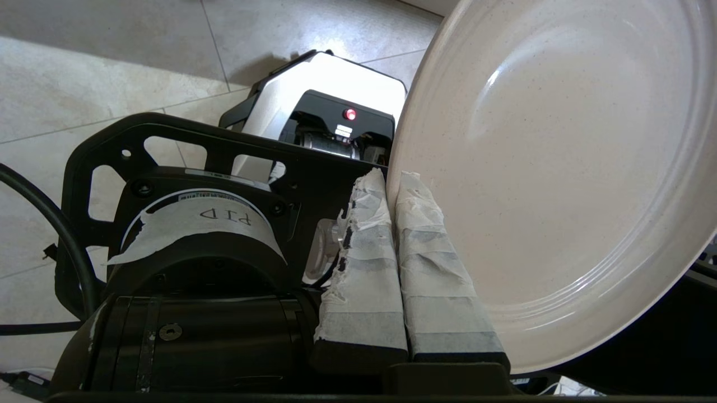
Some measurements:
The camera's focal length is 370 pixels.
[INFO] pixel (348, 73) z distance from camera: 0.90 m.
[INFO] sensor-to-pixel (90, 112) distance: 0.96 m.
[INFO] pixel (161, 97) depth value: 1.00 m.
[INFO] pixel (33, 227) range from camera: 0.98 m.
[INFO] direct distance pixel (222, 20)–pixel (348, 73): 0.39 m.
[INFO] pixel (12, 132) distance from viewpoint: 0.91 m.
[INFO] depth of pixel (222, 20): 0.97 m.
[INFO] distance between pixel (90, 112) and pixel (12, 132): 0.18 m.
